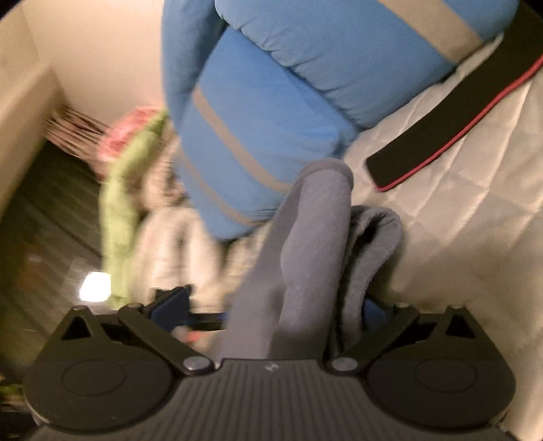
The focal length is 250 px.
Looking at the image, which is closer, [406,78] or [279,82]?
[406,78]

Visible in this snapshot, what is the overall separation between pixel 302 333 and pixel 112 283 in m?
0.820

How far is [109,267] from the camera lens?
71.2 cm

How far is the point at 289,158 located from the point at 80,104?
1832 millimetres

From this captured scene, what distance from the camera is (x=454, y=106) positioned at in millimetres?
136

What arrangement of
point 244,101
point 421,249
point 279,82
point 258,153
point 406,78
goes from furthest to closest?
point 258,153, point 244,101, point 279,82, point 406,78, point 421,249

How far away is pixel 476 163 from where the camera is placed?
0.381ft

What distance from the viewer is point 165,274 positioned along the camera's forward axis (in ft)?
2.362

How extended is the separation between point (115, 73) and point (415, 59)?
1.267m

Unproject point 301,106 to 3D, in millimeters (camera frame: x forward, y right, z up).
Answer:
(314, 43, 168)

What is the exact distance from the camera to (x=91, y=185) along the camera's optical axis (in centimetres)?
166.4

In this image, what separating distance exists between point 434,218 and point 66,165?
95.15 inches

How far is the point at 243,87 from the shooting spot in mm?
353

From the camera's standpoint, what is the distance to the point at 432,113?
163mm

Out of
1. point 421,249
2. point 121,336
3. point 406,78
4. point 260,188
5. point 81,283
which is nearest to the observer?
point 121,336

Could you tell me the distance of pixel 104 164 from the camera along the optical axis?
3.011 ft

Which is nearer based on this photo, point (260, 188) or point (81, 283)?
point (260, 188)

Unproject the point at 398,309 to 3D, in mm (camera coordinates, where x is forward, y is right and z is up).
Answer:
(84, 49, -30)

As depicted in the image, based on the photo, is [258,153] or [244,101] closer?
[244,101]

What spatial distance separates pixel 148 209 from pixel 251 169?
564 millimetres

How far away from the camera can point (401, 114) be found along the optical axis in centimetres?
21.8

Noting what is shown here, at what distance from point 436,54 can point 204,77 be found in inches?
15.95

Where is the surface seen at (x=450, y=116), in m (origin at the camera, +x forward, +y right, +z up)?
(0.140, 0.138, 0.086)
